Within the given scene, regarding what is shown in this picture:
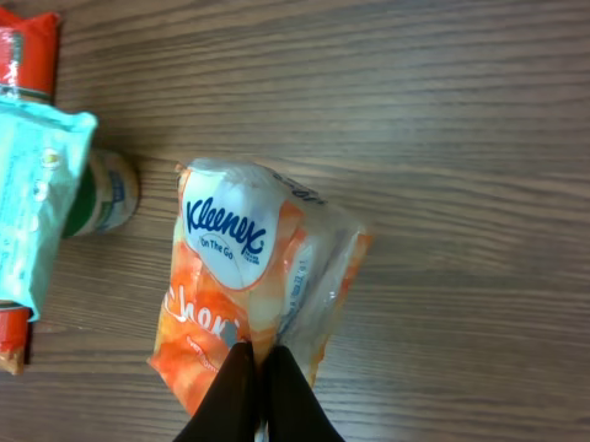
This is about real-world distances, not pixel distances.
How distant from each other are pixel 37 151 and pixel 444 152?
0.853 feet

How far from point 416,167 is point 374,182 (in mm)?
31

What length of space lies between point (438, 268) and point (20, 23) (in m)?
0.366

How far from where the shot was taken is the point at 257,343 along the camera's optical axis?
8.8 centimetres

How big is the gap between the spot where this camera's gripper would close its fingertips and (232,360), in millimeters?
15

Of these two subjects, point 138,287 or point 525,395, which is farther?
point 138,287

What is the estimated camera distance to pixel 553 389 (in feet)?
0.955

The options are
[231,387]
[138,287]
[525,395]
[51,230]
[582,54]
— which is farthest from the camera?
[138,287]

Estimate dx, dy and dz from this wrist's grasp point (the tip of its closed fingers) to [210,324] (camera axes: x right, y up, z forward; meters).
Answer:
(-0.014, 0.009, 0.003)

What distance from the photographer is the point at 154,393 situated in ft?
1.104

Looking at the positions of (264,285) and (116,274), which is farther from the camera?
(116,274)

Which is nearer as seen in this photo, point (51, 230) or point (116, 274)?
point (51, 230)

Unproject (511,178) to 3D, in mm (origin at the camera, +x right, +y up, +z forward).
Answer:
(147, 29, 282)

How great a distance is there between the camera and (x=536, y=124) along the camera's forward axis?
0.277 m

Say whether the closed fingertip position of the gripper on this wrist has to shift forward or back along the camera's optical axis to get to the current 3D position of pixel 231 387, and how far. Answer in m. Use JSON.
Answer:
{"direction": "back", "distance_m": 0.024}

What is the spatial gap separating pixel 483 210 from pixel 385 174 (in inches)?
2.81

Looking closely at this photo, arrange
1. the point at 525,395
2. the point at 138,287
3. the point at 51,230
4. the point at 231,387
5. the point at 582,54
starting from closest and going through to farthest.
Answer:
the point at 231,387 → the point at 51,230 → the point at 582,54 → the point at 525,395 → the point at 138,287

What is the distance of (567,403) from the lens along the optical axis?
29.1 centimetres

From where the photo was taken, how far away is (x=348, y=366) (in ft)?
1.018

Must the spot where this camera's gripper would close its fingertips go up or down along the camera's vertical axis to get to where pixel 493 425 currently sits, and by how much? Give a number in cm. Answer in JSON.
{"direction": "down", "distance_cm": 11.4}

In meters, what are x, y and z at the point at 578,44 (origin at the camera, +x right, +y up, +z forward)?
(0.183, 0.114, 0.270)

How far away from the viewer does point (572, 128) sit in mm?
275

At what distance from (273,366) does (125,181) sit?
0.259 meters

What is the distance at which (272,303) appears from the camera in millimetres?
89

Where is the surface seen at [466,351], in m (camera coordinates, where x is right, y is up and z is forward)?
(0.123, -0.095, 0.297)

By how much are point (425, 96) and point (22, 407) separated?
445mm

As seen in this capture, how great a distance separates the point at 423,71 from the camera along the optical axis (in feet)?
0.929
